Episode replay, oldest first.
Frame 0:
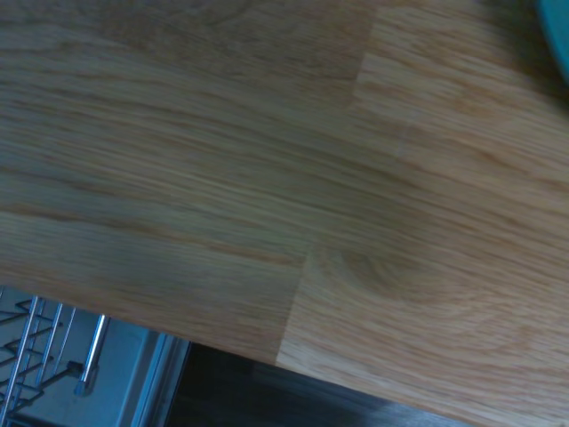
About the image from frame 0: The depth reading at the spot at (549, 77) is 8 in.
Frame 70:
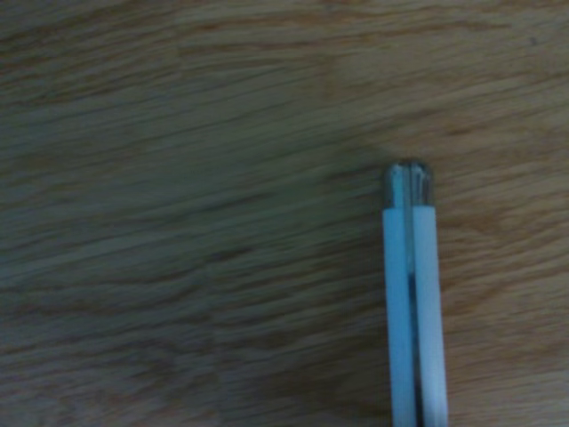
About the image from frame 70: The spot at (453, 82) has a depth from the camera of 6 in.
